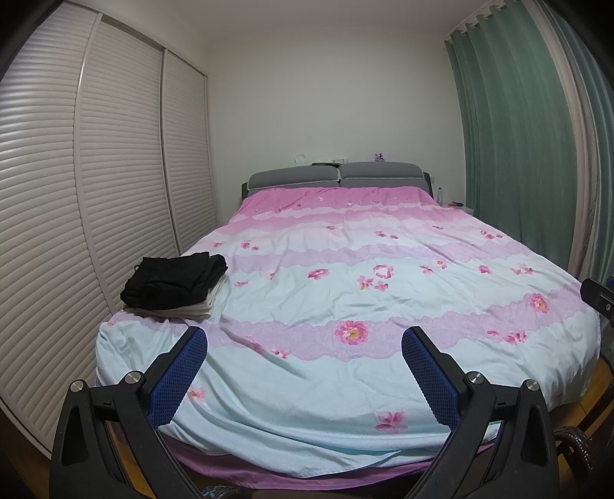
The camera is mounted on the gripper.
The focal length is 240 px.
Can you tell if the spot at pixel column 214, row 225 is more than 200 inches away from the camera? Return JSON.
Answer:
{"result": false}
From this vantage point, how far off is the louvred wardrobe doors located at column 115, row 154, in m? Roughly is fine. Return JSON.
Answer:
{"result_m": 1.01}
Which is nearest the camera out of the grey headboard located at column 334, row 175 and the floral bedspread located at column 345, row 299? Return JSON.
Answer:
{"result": "floral bedspread"}
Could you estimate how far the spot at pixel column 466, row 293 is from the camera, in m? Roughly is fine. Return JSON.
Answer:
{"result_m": 0.56}
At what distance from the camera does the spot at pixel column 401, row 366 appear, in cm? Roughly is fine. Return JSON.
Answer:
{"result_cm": 39}
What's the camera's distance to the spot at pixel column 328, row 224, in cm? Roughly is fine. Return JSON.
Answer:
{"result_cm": 120}
